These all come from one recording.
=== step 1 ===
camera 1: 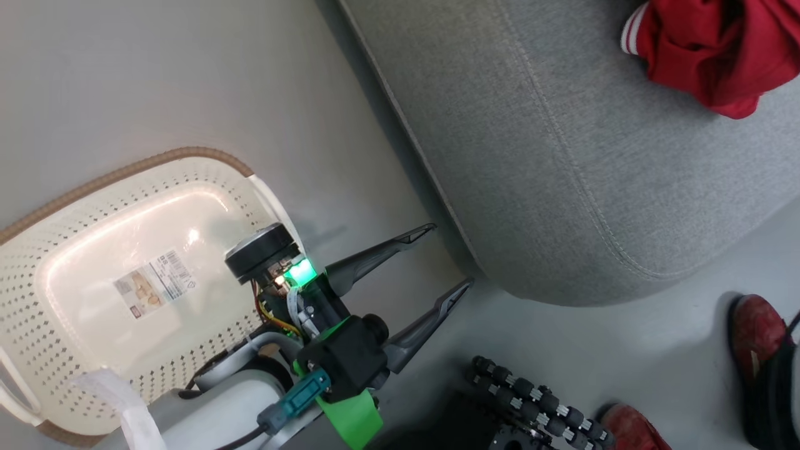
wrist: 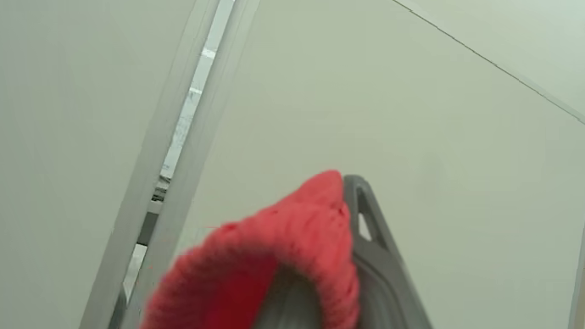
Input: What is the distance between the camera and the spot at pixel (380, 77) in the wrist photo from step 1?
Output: 74.5 centimetres
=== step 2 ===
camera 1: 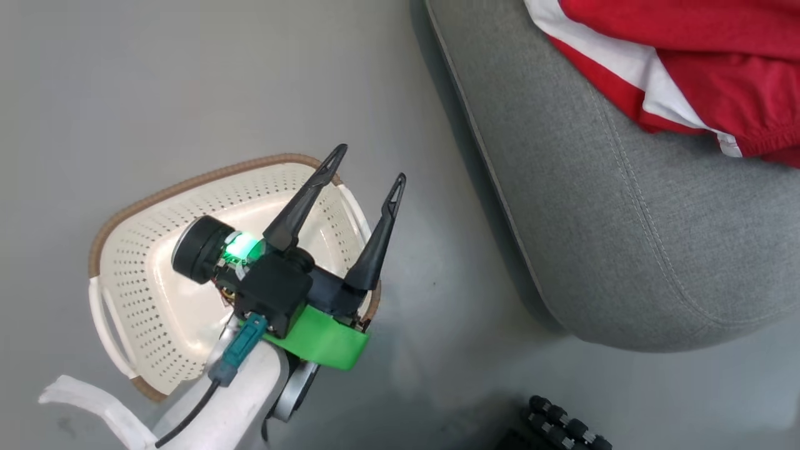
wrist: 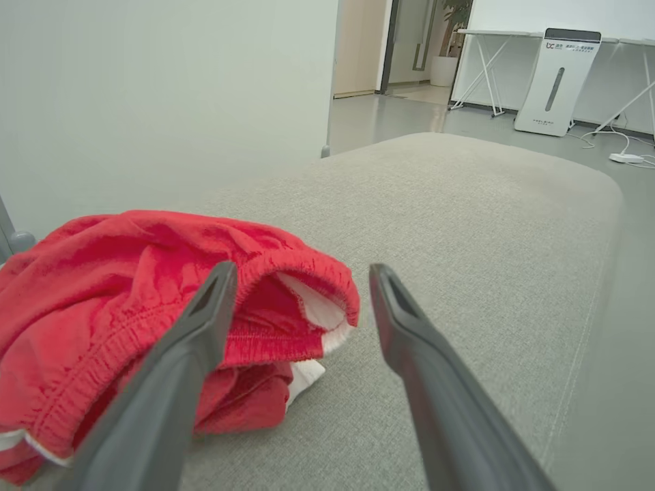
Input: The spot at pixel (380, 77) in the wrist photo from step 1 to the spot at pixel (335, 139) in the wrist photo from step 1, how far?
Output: 15.0 centimetres
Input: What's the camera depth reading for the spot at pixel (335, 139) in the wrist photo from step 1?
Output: 70.7 centimetres
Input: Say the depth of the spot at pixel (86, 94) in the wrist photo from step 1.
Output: 56.8 centimetres
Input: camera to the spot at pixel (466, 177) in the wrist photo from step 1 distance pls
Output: 82.1 centimetres
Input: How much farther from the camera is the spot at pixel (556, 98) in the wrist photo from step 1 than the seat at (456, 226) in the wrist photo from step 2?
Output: 52.9 centimetres
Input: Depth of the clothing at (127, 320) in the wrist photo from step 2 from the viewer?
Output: 14.0 centimetres
